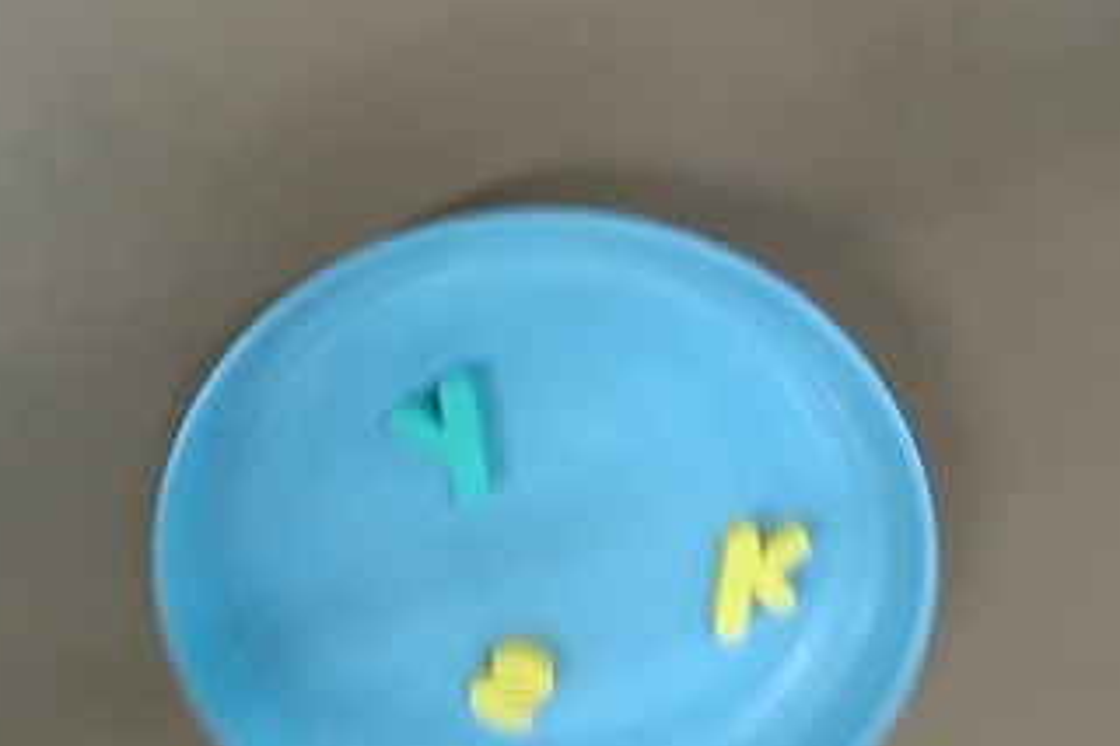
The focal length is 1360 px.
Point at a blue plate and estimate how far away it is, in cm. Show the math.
Location: (670, 397)
Opposite edges: (155, 555), (936, 555)
Size in the image = 936 - 155 = 781 px
True size ≈ 19.7 cm
Distance = focal length · true size / size in the image = 1360 · 19.7 / 781 = 34.3 cm
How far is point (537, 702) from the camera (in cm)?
37.3
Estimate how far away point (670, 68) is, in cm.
31.7
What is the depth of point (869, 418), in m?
0.332
